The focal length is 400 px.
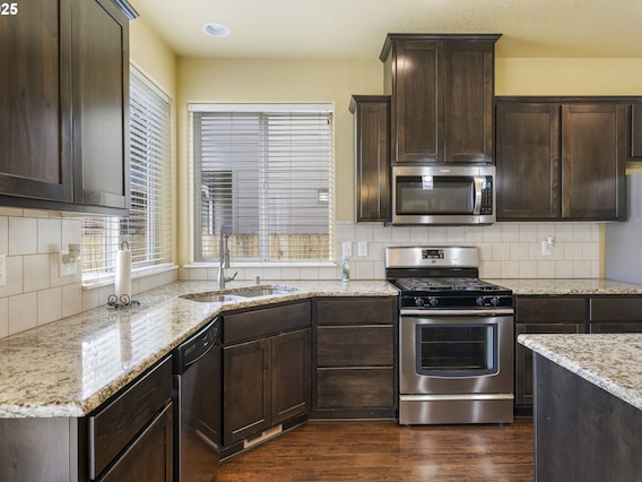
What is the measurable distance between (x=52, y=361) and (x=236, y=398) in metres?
1.25

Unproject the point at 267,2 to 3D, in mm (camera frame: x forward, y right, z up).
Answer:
(2539, -342, 1523)

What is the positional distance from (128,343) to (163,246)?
1792mm

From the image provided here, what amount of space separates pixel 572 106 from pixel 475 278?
1.54m

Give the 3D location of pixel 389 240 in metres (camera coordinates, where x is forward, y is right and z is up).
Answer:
(3.34, 0.58, 0.01)

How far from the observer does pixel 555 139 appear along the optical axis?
3.08m

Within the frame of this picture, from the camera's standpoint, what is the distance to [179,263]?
3373 millimetres

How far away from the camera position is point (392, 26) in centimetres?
285

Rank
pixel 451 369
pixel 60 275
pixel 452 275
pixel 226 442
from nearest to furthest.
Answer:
pixel 60 275, pixel 226 442, pixel 451 369, pixel 452 275

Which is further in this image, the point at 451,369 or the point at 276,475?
the point at 451,369

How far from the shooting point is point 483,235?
336 centimetres

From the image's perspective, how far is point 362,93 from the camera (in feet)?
11.0

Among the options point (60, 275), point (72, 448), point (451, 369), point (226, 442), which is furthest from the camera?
point (451, 369)

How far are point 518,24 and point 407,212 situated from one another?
60.6 inches

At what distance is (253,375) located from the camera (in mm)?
2400

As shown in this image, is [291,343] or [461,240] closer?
[291,343]

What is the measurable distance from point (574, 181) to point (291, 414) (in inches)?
109

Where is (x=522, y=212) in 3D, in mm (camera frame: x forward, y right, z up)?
(3096, 1592, 228)

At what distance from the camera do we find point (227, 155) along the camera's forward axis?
11.2 ft

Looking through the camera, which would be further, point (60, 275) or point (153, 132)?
point (153, 132)

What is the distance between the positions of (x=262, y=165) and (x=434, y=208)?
58.2 inches

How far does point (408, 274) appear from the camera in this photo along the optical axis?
3273 mm

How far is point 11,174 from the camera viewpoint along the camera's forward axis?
3.69ft
